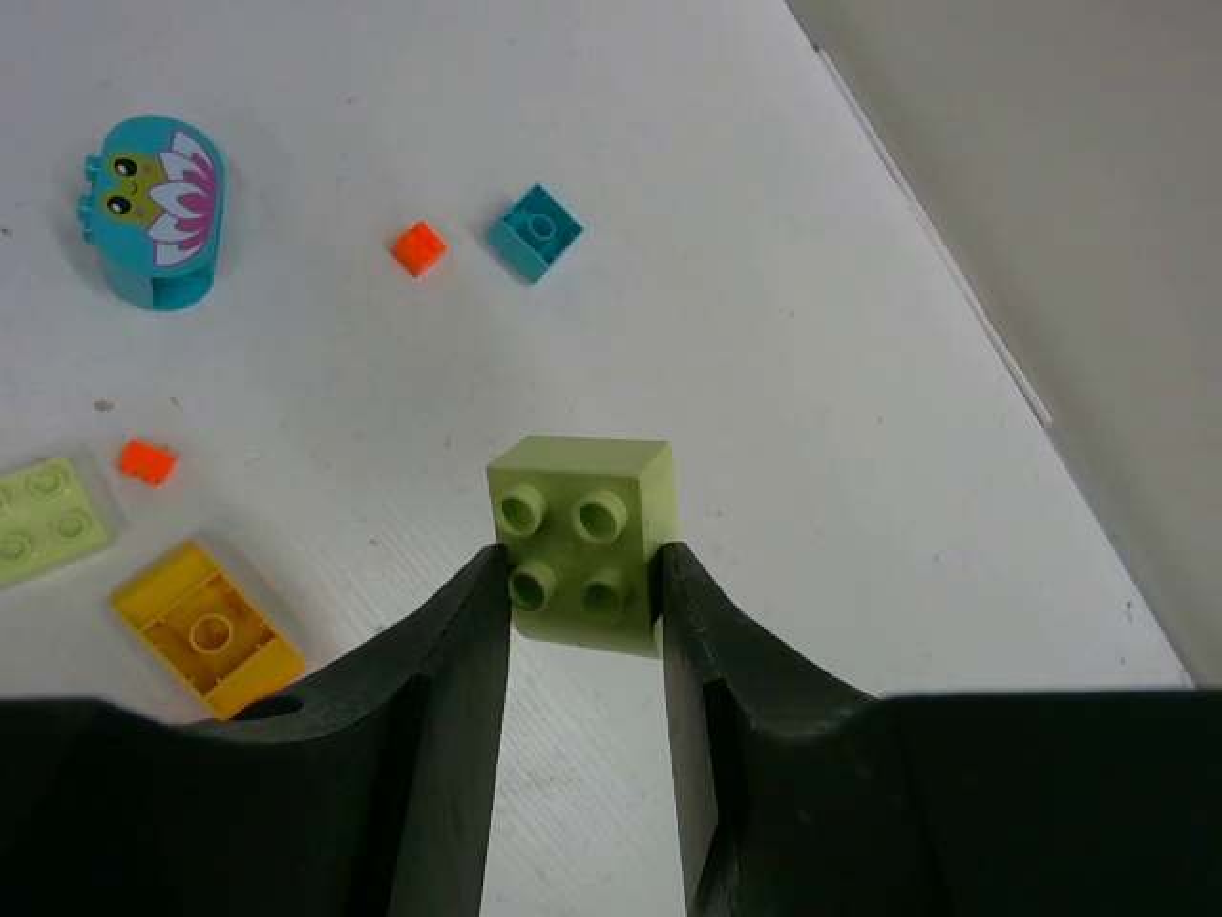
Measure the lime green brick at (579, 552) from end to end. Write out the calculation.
Physical size: about 4.1 cm
Opposite edges: (575, 645), (585, 439)
Size in the image = sqrt((585 - 575)^2 + (645 - 439)^2) = 206 px
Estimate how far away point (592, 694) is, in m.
0.336
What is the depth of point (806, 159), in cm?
48.8
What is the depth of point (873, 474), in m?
0.454
